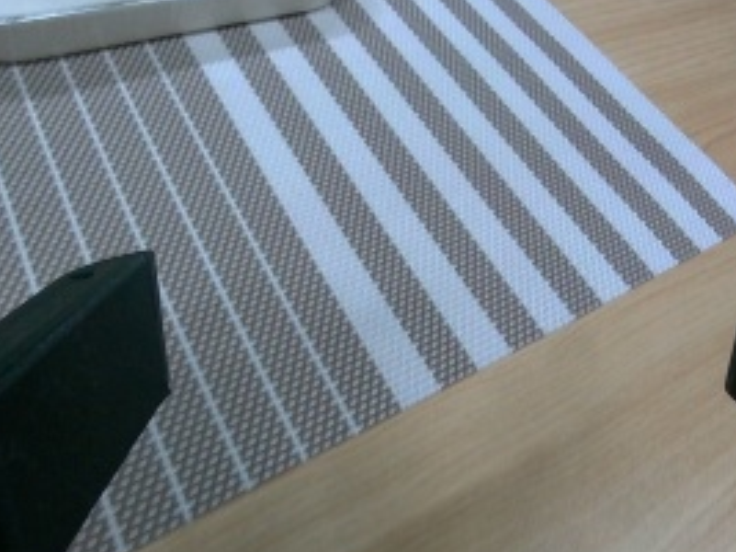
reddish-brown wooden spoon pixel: Can't see any reddish-brown wooden spoon
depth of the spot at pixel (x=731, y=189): 20cm
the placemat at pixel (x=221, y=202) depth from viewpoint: 16cm
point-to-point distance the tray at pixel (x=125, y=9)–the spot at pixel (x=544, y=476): 17cm
